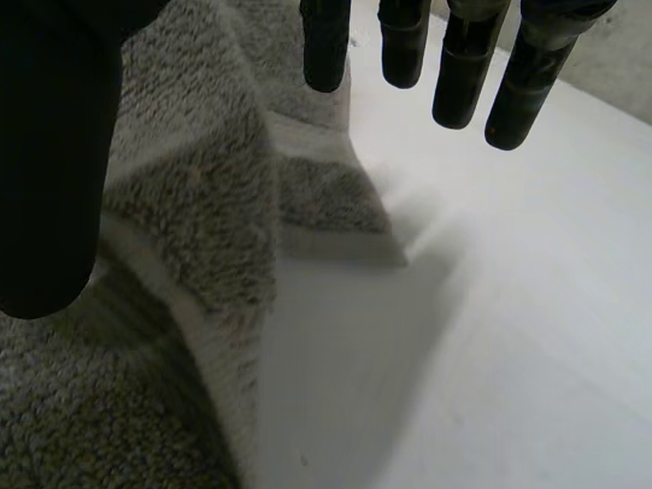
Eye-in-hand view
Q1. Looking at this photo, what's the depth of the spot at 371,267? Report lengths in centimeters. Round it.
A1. 35cm

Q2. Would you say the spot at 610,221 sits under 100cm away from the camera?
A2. Yes

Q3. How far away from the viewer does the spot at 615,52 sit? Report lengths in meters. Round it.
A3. 0.58m

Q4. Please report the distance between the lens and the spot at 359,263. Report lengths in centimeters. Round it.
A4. 35cm

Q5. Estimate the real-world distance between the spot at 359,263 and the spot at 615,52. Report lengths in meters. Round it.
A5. 0.46m

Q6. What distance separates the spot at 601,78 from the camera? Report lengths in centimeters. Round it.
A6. 60cm

